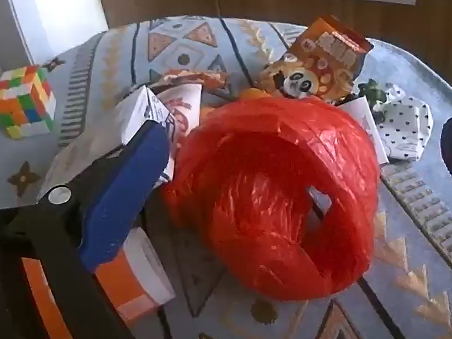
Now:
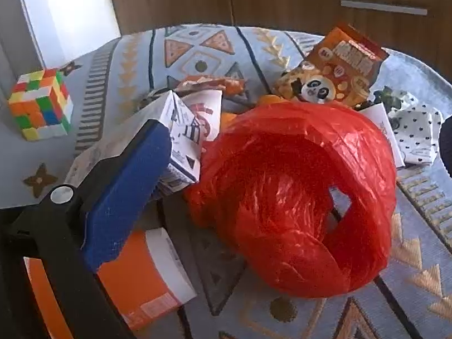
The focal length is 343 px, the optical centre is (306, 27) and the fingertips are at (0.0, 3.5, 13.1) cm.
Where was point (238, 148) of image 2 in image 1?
[213, 145]
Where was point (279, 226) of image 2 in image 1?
[255, 228]
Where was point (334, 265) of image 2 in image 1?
[313, 268]
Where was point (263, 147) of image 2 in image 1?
[237, 145]
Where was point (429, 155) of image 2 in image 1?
[415, 150]
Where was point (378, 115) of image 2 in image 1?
[360, 110]
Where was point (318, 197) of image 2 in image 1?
[295, 197]
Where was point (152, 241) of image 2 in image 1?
[129, 241]
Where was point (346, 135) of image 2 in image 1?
[322, 133]
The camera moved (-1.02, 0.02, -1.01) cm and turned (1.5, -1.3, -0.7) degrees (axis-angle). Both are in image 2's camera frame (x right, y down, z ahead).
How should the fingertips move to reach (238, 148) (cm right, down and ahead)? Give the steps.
Match in image 1: (213, 145)
Lens distortion: too large to triangulate
Depth ≈ 19.3 cm
Right of the camera ≈ -4.0 cm
Down from the camera ≈ 7.2 cm
From the fingertips = (right, down, depth) - fingertips = (-4.0, 7.2, 19.3) - (0.0, 3.5, 13.1) = (-4.0, 3.7, 6.2) cm
Would closing now pinch that exact spot? no
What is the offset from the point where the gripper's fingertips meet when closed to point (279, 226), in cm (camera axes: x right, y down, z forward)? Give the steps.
Match in image 1: (255, 228)
Lens distortion: too large to triangulate
Depth ≈ 16.4 cm
Right of the camera ≈ -1.5 cm
Down from the camera ≈ 10.9 cm
From the fingertips = (right, down, depth) - fingertips = (-1.5, 10.9, 16.4) - (0.0, 3.5, 13.1) = (-1.5, 7.4, 3.3) cm
Would closing now pinch that exact spot? no
